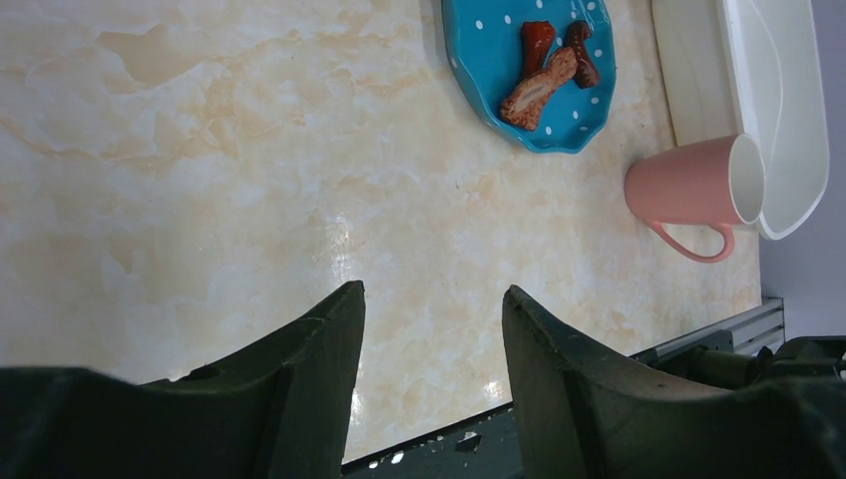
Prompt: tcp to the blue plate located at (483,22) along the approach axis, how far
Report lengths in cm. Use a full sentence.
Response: For the fingertips to be even with the blue plate located at (483,22), the arm must advance 26.2 centimeters.

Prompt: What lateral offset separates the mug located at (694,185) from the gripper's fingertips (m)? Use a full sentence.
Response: Taken left-right from the claw, the mug located at (694,185) is located 0.237 meters to the right.

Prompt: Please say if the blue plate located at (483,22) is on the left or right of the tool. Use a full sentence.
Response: Relative to the gripper, the blue plate located at (483,22) is on the right.

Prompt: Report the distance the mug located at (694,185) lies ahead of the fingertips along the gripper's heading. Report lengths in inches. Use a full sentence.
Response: Projected onto the approach axis, the distance from the fingertips to the mug located at (694,185) comes to 8.0 inches.

